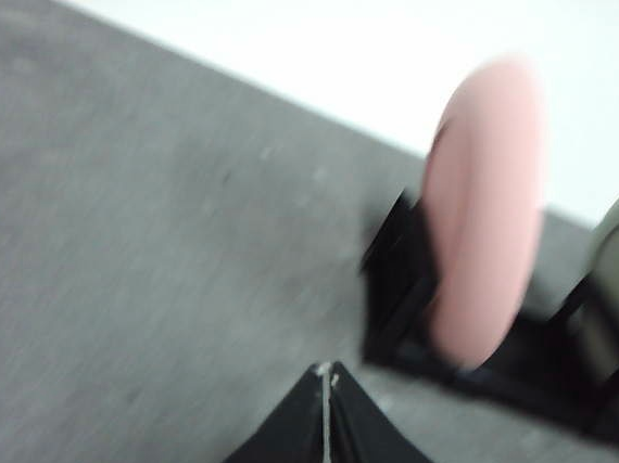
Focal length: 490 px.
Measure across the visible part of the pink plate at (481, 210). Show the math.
Actual size ≈ 18.9 cm
Edges: (473, 368), (489, 62)
Size in pixels = √((489 - 473)² + (368 - 62)²) = 306 px
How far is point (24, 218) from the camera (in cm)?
32.1
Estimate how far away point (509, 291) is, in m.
0.27
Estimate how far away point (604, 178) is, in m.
0.78
